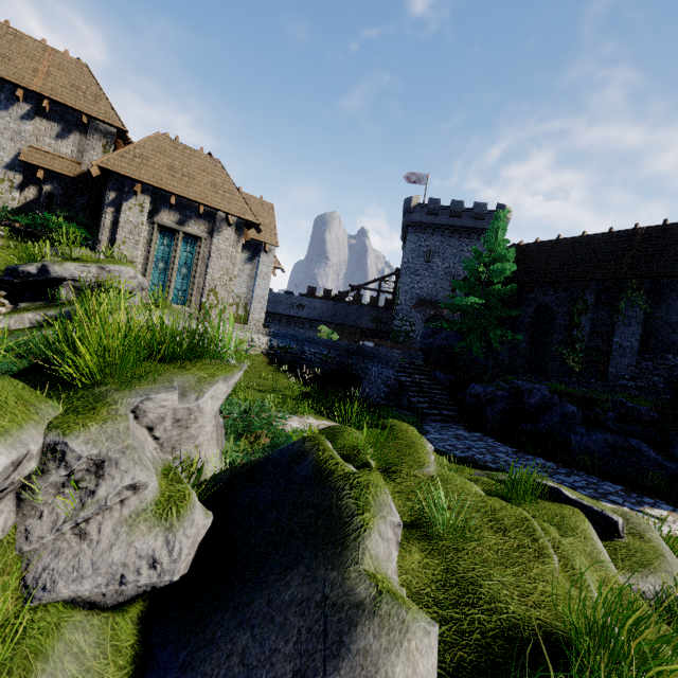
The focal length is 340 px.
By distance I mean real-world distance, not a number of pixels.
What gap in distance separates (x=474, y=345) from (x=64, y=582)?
19043 millimetres

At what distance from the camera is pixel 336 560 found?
7.25ft

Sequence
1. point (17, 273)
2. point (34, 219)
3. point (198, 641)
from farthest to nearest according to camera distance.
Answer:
point (34, 219)
point (17, 273)
point (198, 641)

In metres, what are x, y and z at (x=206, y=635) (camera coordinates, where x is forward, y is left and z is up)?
(2.22, 0.87, -1.94)

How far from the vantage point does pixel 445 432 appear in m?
11.9

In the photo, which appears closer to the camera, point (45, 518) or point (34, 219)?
point (45, 518)

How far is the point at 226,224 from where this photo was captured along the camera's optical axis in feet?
55.6

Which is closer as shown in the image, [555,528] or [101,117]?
[555,528]

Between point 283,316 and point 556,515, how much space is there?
129 feet

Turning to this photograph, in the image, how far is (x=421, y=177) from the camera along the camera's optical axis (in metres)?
40.8

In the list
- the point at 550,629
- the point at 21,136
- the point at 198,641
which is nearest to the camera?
the point at 198,641

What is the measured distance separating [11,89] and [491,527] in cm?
2269

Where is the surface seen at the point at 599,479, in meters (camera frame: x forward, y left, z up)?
(9.23, -7.08, -3.82)

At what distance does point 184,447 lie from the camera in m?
3.43

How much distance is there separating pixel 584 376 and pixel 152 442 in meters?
20.3

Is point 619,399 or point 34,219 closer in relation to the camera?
point 619,399

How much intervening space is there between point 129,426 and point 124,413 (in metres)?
0.15

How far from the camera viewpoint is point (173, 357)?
13.4ft

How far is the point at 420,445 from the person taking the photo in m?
5.80

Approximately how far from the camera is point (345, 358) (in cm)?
1867

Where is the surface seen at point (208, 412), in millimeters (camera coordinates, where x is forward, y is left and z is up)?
(3664, 1414, -796)

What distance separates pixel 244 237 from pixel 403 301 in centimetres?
2414

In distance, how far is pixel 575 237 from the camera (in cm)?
2012
